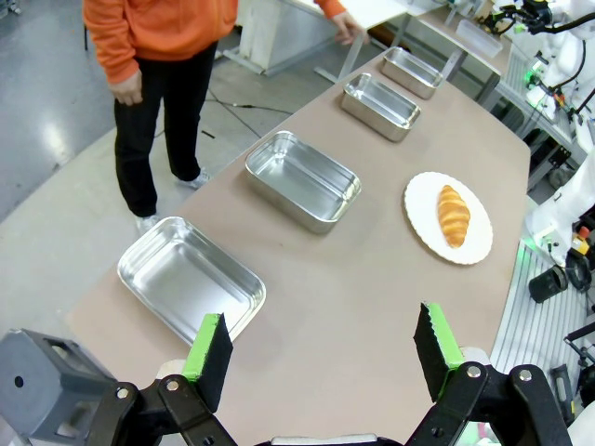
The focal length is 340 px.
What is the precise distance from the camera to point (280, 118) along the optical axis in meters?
2.01

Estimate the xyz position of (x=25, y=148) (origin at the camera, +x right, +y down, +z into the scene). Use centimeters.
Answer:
(-159.3, -46.8, 148.1)

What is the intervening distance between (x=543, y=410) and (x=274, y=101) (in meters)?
2.20

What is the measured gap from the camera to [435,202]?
2.213ft

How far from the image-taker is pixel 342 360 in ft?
1.53

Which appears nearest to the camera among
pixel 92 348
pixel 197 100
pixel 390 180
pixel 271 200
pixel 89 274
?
pixel 92 348

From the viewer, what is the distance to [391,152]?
0.72 metres

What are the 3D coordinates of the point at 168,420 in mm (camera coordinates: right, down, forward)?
(-41, 62, 91)

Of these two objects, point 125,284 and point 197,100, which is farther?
point 197,100

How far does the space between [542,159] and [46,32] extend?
4059 millimetres

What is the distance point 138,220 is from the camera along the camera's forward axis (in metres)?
1.41

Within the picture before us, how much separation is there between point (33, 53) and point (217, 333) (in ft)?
10.13

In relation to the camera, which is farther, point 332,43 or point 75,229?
point 332,43

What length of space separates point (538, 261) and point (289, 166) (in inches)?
33.54

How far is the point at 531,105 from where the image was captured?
1420 mm

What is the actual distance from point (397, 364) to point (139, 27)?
0.87m

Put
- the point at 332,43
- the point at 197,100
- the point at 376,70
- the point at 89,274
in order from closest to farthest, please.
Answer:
1. the point at 376,70
2. the point at 197,100
3. the point at 89,274
4. the point at 332,43

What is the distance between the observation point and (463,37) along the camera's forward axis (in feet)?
5.03

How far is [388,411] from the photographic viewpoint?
0.44 meters

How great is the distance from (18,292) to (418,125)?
1.71 m

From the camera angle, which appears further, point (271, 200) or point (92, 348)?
point (271, 200)

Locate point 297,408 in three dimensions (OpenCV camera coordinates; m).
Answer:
(0.000, 0.247, 0.418)

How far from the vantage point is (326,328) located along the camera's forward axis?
48.8 cm
